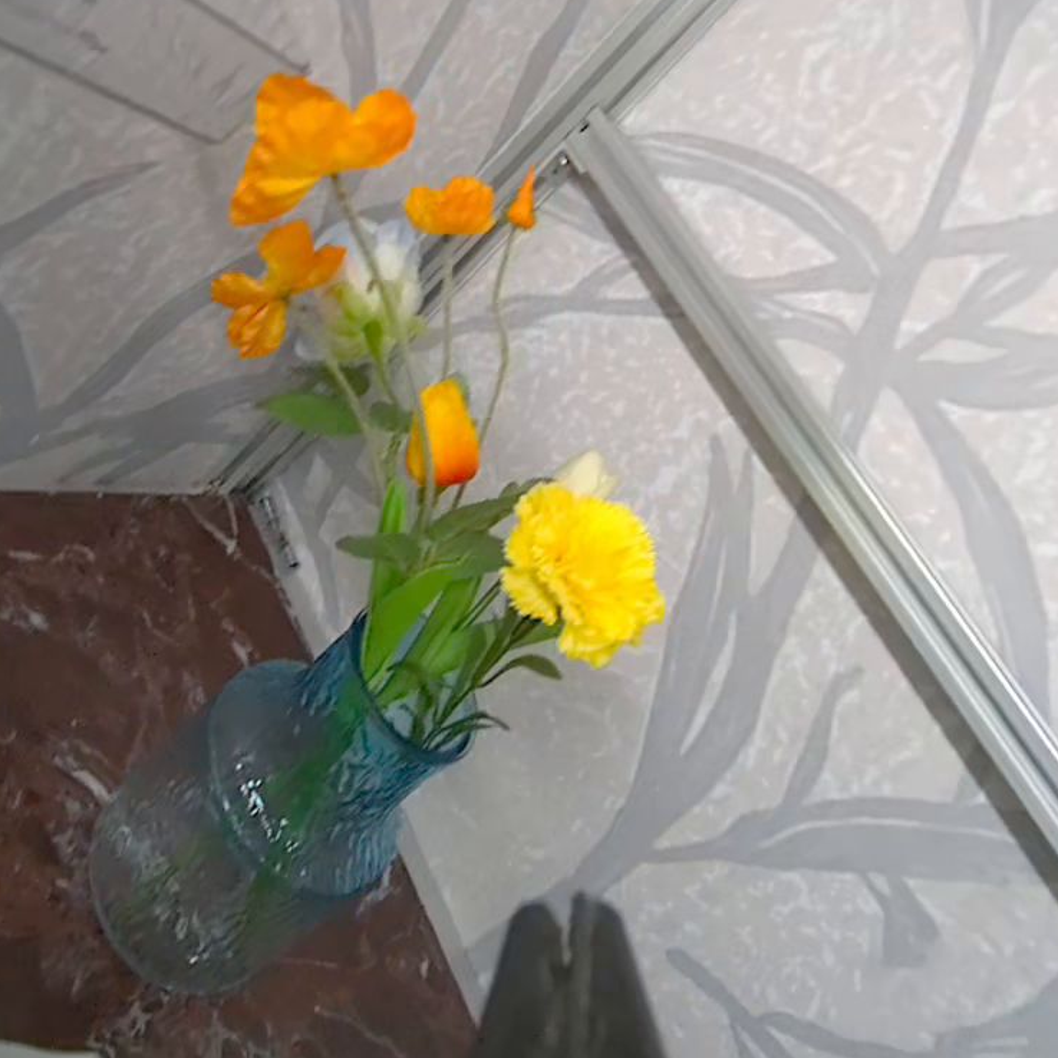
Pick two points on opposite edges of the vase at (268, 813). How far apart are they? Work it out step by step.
Physical size ≈ 17.9 cm
Edge pixels: (116, 951), (383, 711)
Size in pixels = sqrt((383 - 116)^2 + (951 - 711)^2) = 359 px
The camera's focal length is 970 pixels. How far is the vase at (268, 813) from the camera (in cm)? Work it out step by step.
Distance from the camera = focal length * physical size / size in pixels = 970 * 17.9 / 359 = 48.4 cm
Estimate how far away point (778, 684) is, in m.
0.60
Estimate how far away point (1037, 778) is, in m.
0.50
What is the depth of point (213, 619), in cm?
67.3
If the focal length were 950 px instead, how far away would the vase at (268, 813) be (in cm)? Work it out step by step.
Distance from the camera = focal length * physical size / size in pixels = 950 * 17.9 / 359 = 47.4 cm
